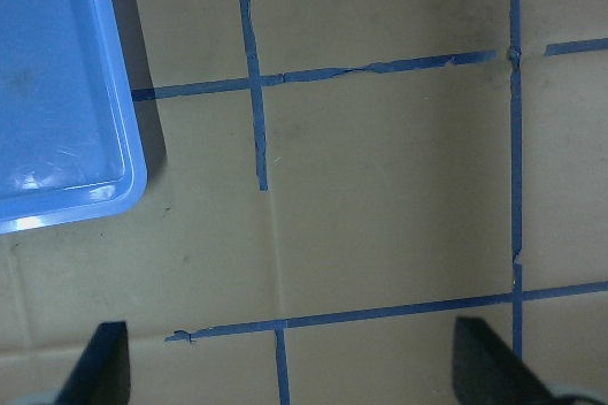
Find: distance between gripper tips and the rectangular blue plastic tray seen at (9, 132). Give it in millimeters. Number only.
401
